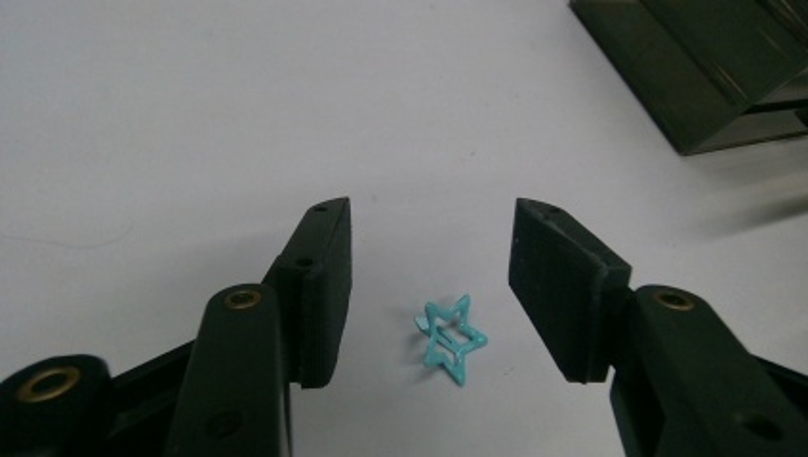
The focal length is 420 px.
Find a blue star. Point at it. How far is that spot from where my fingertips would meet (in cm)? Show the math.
Where the fingertips would meet: pixel (441, 236), depth ≈ 11.2 cm
Blue star: pixel (439, 336), depth ≈ 14.0 cm
Ahead = object depth - fingertip depth = 14.0 - 11.2 = 2.8 cm
Right of the fingertips ≈ 0.2 cm
Down from the fingertips ≈ 3.4 cm
Straight-line distance = sqrt(ahead^2 + right^2 + down^2) = sqrt(2.8^2 + 0.2^2 + 3.4^2) = 4.4 cm
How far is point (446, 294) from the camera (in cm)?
15.1
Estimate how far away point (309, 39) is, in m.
0.197
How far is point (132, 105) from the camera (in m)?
0.154
